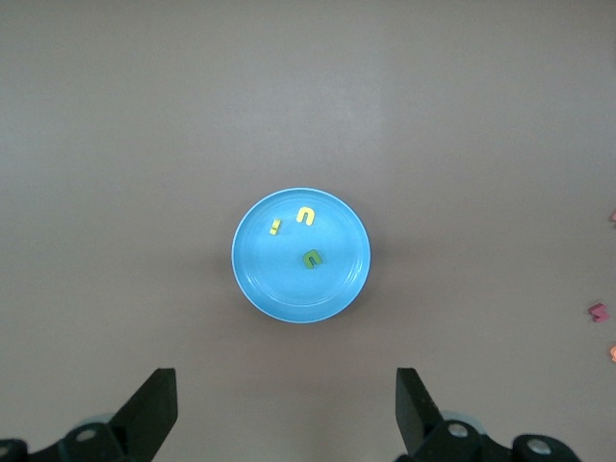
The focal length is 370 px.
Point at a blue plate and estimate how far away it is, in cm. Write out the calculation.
Pixel: (300, 271)
Opposite edges: (252, 207), (349, 303)
Size in pixels = √((349 - 252)² + (303 - 207)²) = 136 px
Actual size ≈ 19.7 cm
Depth = focal length × actual size / size in pixels = 370 × 19.7 / 136 = 53.6 cm
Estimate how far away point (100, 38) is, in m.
0.507
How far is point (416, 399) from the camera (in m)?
0.122
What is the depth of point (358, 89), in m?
0.518
